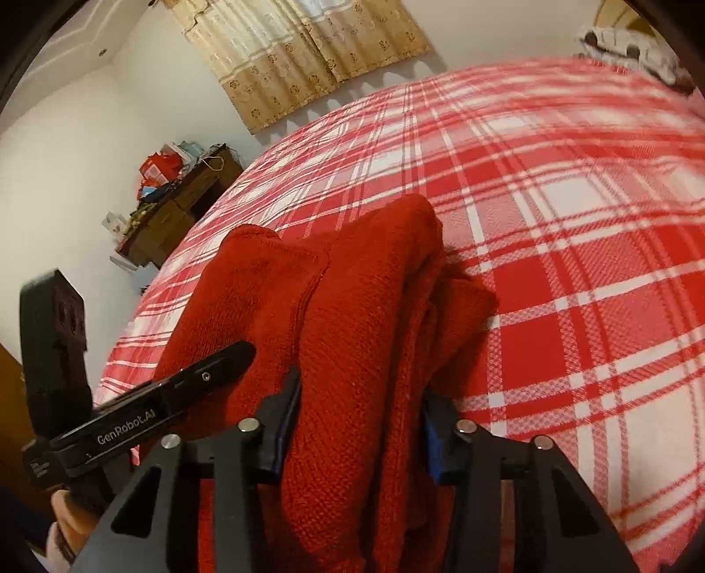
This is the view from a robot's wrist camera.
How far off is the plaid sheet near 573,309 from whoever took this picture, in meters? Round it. about 0.10 meters
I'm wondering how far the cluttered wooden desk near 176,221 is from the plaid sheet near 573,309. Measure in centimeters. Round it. about 193 centimeters
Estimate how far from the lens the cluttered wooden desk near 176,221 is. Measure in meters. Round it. about 1.44 meters
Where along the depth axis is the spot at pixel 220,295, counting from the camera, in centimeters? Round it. about 17 centimeters
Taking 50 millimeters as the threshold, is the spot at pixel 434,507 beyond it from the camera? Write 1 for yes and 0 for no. 1
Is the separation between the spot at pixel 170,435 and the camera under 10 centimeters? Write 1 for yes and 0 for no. 1
